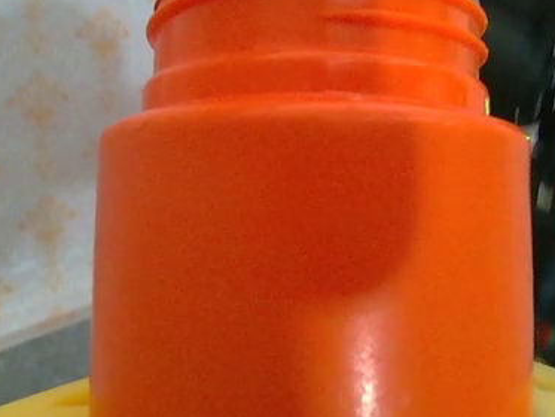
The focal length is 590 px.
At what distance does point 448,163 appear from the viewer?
0.054 meters

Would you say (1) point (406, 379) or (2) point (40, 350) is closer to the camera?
(1) point (406, 379)

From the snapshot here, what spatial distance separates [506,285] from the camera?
59mm

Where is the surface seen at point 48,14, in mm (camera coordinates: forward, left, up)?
(559, 218, 186)

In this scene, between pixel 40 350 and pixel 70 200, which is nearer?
pixel 40 350

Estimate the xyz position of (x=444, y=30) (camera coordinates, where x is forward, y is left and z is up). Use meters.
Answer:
(0.060, -0.018, 0.019)

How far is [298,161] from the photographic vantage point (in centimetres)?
5.1

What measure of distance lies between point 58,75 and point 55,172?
0.097 meters

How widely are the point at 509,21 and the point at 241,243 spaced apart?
0.227 m

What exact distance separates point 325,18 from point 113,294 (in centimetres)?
3.4

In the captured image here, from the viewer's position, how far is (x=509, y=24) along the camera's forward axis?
0.238m

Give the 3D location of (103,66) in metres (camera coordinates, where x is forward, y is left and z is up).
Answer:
(0.613, 0.181, 0.149)

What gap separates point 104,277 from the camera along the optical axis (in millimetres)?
62

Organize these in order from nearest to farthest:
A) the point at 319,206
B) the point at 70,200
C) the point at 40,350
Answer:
1. the point at 319,206
2. the point at 40,350
3. the point at 70,200

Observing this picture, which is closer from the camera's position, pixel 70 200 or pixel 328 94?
pixel 328 94

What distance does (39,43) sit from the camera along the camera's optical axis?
1.840ft

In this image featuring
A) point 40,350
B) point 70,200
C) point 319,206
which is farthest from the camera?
point 70,200

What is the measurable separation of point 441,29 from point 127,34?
614mm

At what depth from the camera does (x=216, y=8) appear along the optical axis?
0.191 feet

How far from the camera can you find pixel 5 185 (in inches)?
22.53

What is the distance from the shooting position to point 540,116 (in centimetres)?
25.2
